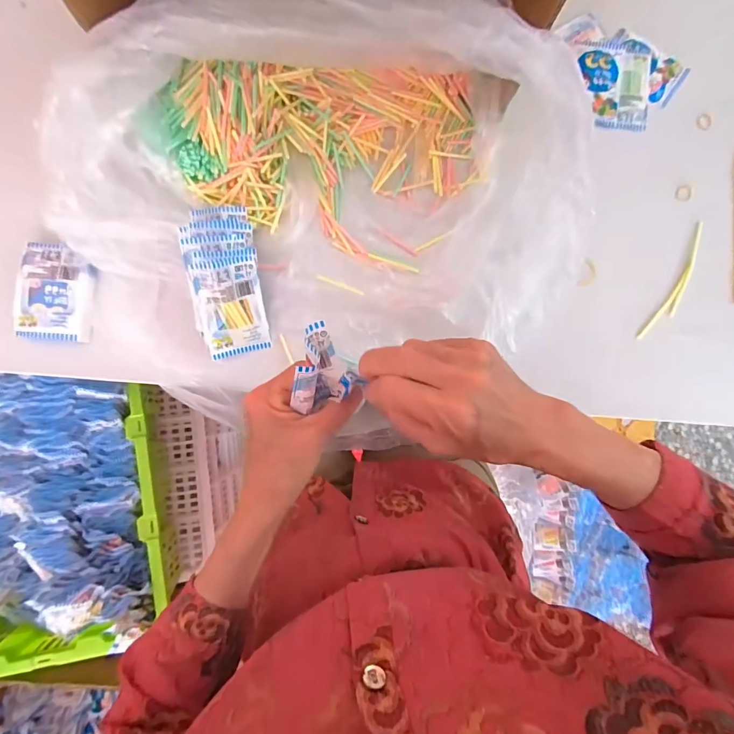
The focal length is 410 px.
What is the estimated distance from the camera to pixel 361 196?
0.49 m

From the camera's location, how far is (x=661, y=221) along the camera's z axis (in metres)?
0.52

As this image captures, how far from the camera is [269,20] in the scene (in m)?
0.34

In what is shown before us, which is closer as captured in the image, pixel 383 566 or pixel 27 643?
pixel 383 566

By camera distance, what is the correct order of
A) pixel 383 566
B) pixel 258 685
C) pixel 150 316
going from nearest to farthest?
pixel 258 685 → pixel 383 566 → pixel 150 316

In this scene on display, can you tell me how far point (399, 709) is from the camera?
0.23 metres

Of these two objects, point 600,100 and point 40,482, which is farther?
point 40,482

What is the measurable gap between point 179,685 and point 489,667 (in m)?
0.22

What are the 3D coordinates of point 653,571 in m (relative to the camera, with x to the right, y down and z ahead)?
(0.222, 0.159, 0.318)

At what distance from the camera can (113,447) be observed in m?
0.63

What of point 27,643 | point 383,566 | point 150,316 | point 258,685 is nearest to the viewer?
point 258,685

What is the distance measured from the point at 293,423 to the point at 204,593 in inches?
5.76

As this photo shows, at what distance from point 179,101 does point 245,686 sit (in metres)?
0.53

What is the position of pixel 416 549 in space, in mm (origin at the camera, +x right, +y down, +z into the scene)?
(45, 163, 368)

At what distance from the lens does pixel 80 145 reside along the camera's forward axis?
40.3cm

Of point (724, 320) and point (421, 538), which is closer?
point (421, 538)

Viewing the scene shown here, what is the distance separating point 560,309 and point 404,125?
11.39 inches

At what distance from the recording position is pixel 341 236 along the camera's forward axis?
479 mm

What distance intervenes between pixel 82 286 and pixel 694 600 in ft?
1.98

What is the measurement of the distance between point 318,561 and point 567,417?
25.7cm

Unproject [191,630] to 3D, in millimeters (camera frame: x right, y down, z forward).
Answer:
(-130, 196, 305)

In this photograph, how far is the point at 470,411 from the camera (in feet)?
0.77

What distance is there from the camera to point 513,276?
0.46 m
